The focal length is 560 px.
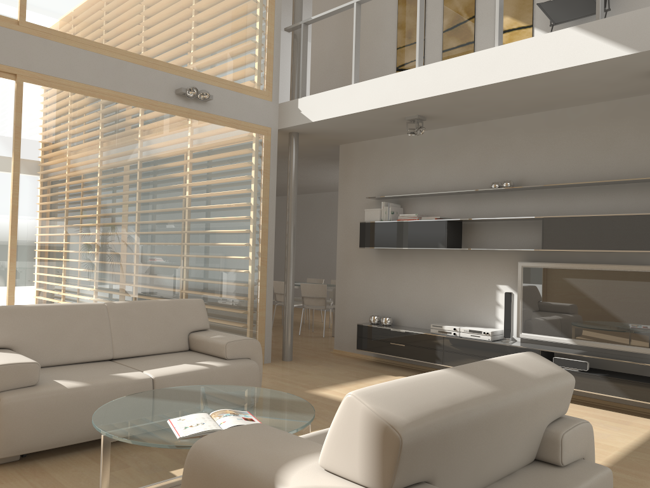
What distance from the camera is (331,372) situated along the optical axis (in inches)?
237

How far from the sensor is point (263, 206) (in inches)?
252

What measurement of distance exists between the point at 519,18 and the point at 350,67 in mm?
2303

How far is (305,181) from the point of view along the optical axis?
11066 millimetres

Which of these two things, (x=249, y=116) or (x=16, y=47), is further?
(x=249, y=116)

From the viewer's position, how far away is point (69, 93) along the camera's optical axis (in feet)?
16.0

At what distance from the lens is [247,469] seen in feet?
5.98

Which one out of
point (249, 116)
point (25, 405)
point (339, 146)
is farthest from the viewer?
point (339, 146)

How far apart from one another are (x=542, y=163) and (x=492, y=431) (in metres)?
4.08

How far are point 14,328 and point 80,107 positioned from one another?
6.92ft

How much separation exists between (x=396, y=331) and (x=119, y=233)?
3.07 meters

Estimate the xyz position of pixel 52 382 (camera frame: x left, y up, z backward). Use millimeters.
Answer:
(1665, -847, -3437)

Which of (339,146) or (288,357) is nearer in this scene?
(288,357)

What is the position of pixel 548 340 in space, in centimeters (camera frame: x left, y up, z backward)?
(-208, -90, -524)

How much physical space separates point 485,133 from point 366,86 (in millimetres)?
1362

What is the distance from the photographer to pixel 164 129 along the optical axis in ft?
18.1

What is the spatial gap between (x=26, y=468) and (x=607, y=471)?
2.99 meters

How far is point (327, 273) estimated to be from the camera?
1276cm

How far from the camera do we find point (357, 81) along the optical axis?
5828 mm

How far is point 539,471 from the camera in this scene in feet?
7.23

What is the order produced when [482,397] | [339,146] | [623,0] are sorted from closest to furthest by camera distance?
[482,397] < [623,0] < [339,146]

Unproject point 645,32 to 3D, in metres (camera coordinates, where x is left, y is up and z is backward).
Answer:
(-2.18, 1.44, -3.84)

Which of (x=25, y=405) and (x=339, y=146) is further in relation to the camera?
(x=339, y=146)
